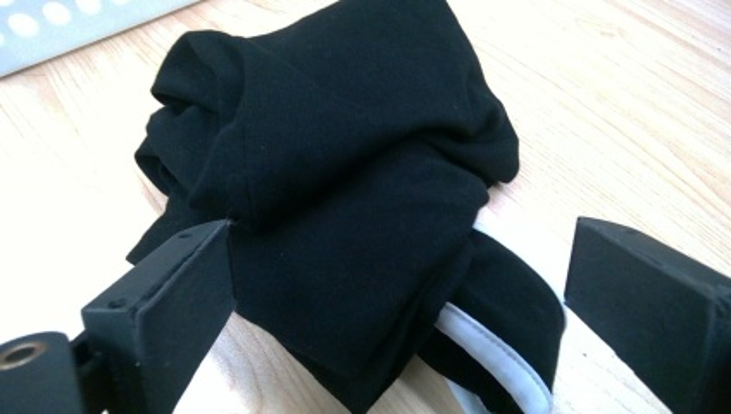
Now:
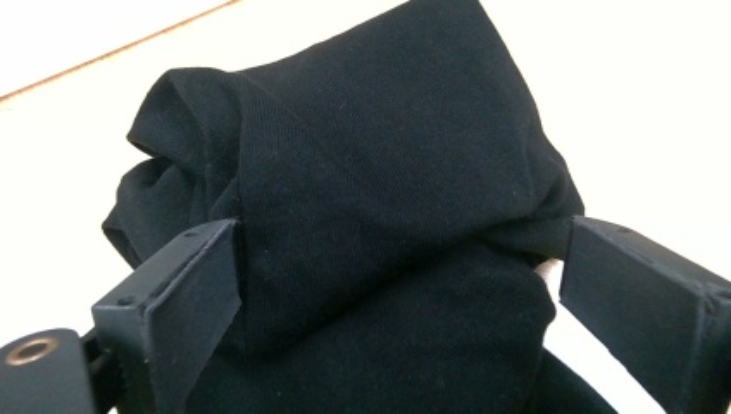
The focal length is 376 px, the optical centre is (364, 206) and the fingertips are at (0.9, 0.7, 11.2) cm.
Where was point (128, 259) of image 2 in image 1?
[158, 179]
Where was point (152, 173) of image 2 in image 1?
[176, 111]
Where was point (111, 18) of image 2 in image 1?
out of view
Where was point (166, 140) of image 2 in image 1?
[185, 88]
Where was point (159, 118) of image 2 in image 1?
[178, 72]
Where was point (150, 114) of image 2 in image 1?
[171, 70]
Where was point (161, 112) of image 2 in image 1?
[180, 68]
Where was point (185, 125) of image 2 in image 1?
[201, 75]
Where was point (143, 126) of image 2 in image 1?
[165, 80]
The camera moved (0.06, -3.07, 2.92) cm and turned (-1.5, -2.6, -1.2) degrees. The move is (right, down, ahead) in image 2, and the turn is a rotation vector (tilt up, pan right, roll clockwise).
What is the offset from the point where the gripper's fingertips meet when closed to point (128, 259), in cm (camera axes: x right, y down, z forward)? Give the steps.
In image 1: (158, 179)
Lens distortion: small
With the camera's turn undone = (158, 179) rotated by (1.5, 2.6, 1.2) degrees = (180, 166)
Parallax in y = 166 − 259 = -93 px
Pixels from centre = 166 − 206 = -40 px
Depth = (focal length × move down − pixels from centre × move ahead) / parallax = (376 × (-3.07) − (-40) × 2.92) / (-93) = (-1154.32 − (-116.8)) / (-93) = -1037.52 / (-93) = 11.2 cm
Right of the camera = (x − centre x) × depth / focal length = (128 − 364) × 11.2 / 376 = -7.0 cm
Down from the camera = (y − centre y) × depth / focal length = (259 − 206) × 11.2 / 376 = 1.6 cm
From the fingertips = (right, down, depth) − fingertips = (-7.0, 1.6, 11.2) − (0.9, 0.7, 11.2) = (-7.9, 0.9, 0.0) cm
Is that point where the fingertips would close? no
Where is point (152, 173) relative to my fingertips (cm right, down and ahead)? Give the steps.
In image 1: (176, 111)
Lens distortion: small
With the camera's turn undone = (176, 111) rotated by (1.5, 2.6, 1.2) degrees = (198, 99)
Parallax in y = 99 − 173 = -74 px
Pixels from centre = 99 − 206 = -107 px
Depth = (focal length × move down − pixels from centre × move ahead) / parallax = (376 × (-3.07) − (-107) × 2.92) / (-74) = (-1154.32 − (-312.44)) / (-74) = -841.88 / (-74) = 11.4 cm
Right of the camera = (x − centre x) × depth / focal length = (152 − 364) × 11.4 / 376 = -6.4 cm
Down from the camera = (y − centre y) × depth / focal length = (173 − 206) × 11.4 / 376 = -1.0 cm
From the fingertips = (right, down, depth) − fingertips = (-6.4, -1.0, 11.4) − (0.9, 0.7, 11.2) = (-7.3, -1.7, 0.2) cm
Is that point where the fingertips would close? no
